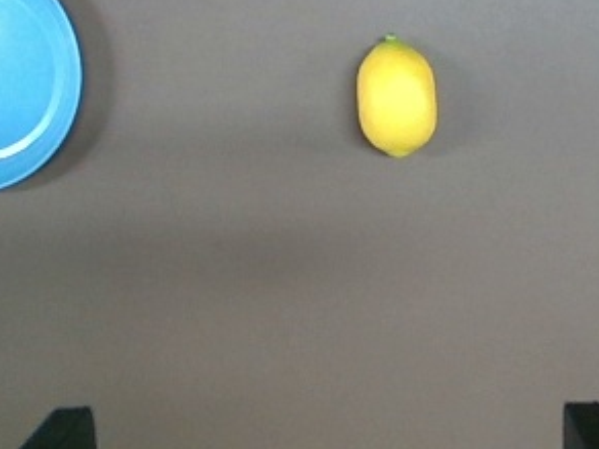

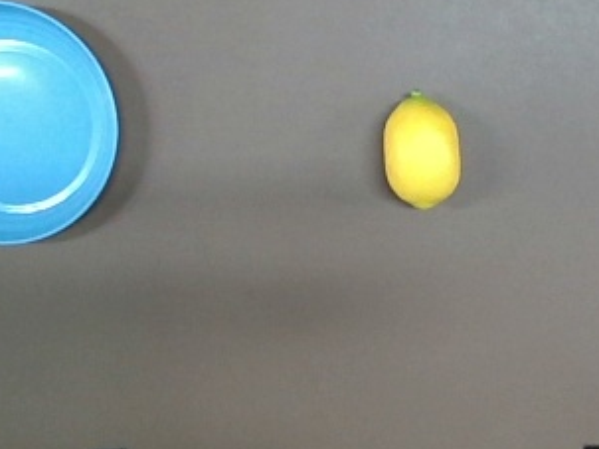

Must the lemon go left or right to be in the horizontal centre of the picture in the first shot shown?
Left.
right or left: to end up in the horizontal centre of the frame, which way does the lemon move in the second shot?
Left.
